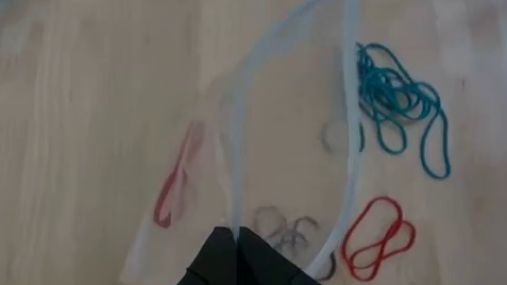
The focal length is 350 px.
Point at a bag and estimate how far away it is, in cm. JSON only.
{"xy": [264, 172], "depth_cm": 28.5}
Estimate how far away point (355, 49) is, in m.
0.332
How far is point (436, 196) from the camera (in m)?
0.314
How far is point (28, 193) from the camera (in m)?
0.244
